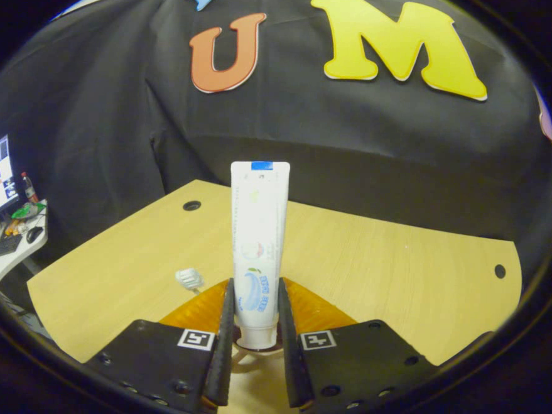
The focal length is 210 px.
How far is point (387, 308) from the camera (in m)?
0.238
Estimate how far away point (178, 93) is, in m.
0.618
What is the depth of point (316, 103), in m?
0.393
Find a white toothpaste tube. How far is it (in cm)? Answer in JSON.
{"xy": [260, 177], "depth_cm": 10.8}
